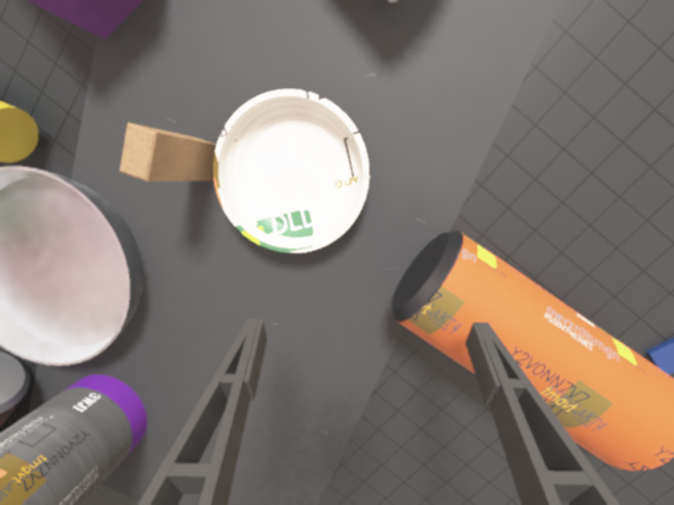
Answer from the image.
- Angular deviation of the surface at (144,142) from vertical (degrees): 90°
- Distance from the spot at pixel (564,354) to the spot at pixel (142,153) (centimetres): 19.4 cm
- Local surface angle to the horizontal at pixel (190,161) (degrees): 90°
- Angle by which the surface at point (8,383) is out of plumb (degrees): 0°
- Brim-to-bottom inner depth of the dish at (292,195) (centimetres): 1.5 cm
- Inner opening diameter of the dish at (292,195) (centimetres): 7.6 cm
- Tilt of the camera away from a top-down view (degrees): 14°
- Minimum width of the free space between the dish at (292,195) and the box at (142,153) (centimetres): 0.6 cm
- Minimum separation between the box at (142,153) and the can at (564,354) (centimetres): 12.1 cm
